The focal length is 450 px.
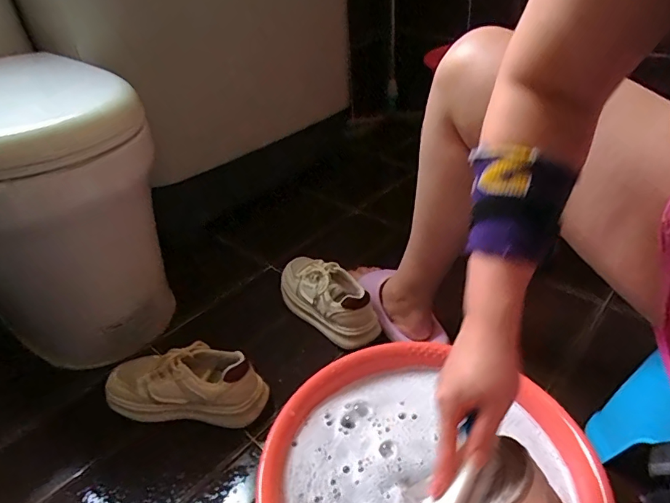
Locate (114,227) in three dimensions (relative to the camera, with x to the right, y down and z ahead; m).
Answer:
(-0.331, -0.036, 0.677)

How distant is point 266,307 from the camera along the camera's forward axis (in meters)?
0.939

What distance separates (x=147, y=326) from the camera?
2.771 feet

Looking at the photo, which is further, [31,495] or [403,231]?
[403,231]

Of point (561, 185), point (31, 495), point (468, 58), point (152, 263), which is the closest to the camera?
point (561, 185)

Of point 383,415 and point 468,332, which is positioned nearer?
point 468,332

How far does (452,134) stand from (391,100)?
0.945 m

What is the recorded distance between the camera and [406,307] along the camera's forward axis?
77.5cm

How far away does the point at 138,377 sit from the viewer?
0.691 m

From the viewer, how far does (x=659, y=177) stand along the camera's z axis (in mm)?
434

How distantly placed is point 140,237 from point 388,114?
1002 mm

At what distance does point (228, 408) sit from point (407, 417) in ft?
0.868

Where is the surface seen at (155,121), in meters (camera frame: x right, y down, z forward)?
(-0.339, -0.246, 0.853)

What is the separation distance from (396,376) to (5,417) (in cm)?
64.9

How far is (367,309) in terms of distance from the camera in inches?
30.50

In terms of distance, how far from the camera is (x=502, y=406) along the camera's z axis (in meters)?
0.380

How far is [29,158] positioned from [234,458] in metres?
0.474

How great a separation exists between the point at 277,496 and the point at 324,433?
96mm

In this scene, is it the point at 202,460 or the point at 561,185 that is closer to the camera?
the point at 561,185

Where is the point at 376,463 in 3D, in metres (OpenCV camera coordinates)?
(0.049, 0.250, 0.533)

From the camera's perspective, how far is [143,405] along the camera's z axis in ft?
2.276

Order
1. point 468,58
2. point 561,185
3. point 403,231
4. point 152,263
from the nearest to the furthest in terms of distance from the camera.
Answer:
point 561,185
point 468,58
point 152,263
point 403,231

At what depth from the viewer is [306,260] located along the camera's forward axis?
2.958ft
